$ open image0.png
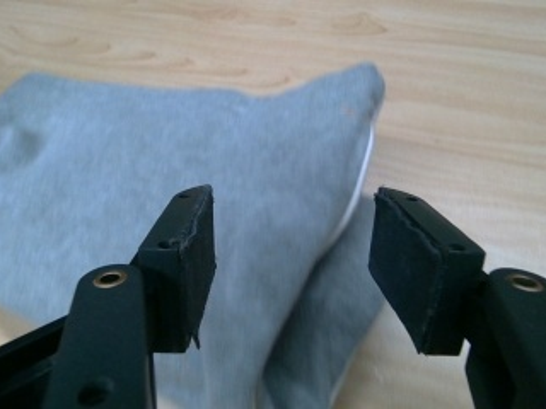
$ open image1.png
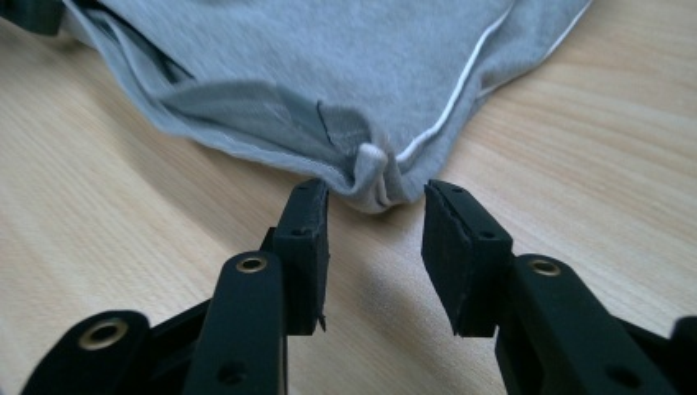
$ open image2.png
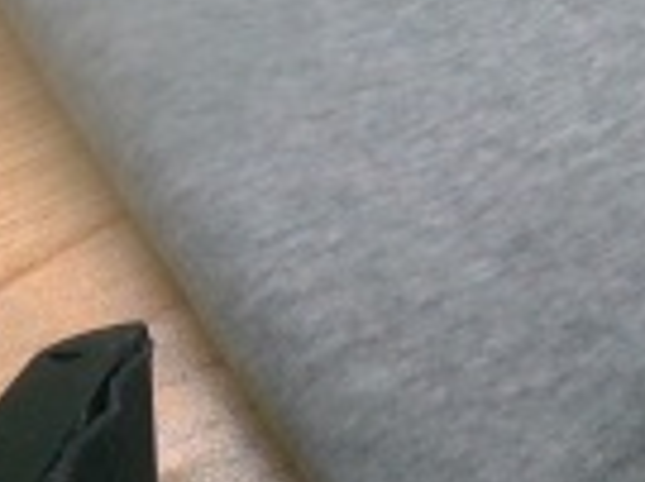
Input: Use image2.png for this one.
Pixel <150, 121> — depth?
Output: About 0.114 m.
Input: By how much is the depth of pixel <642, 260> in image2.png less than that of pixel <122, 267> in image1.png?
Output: 0.034 m.
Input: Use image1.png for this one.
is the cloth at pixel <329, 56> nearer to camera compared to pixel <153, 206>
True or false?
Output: False.
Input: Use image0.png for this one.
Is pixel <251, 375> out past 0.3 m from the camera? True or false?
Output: False.
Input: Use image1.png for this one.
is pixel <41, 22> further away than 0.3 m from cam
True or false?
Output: False.
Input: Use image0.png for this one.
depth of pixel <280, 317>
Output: About 0.149 m.
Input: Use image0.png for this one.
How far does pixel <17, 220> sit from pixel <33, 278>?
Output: About 0.037 m.
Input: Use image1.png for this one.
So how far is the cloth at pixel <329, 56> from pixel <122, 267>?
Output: About 0.131 m.
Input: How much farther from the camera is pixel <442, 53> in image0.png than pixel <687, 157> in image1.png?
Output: 0.088 m.
